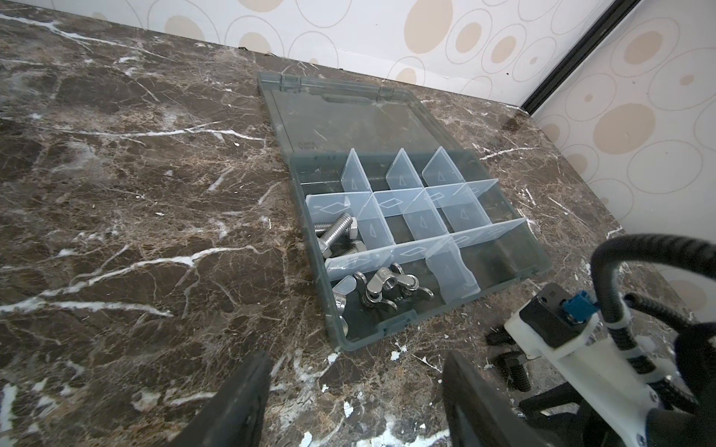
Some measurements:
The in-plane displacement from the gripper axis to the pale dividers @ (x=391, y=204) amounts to 4.6 centimeters right and 3.3 centimeters down.
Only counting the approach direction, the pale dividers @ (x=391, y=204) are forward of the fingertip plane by 22.4 centimeters.
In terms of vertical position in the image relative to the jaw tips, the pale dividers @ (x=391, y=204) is further up.
